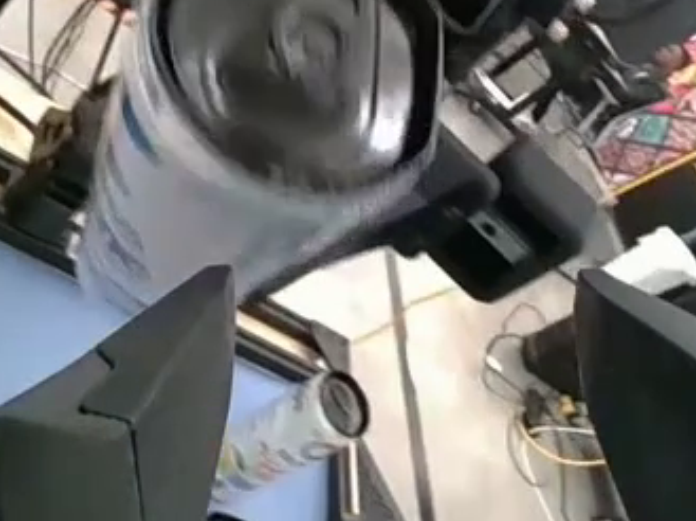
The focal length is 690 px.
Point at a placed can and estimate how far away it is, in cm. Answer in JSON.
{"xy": [316, 420], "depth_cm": 50.8}
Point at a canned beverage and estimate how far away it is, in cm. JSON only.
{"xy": [269, 132], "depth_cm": 12.0}
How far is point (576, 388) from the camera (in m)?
3.313
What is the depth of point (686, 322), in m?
0.083
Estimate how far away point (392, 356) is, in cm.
250.1
